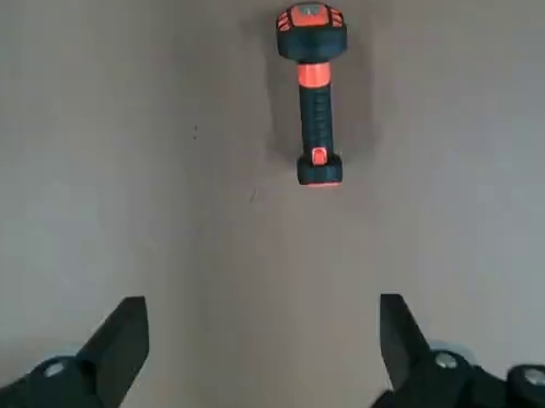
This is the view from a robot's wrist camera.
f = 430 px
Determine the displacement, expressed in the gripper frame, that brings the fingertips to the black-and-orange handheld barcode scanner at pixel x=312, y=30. right 2.8 centimetres, then up 14.0 centimetres, then forward 26.0 centimetres
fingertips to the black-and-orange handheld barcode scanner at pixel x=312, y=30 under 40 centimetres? yes
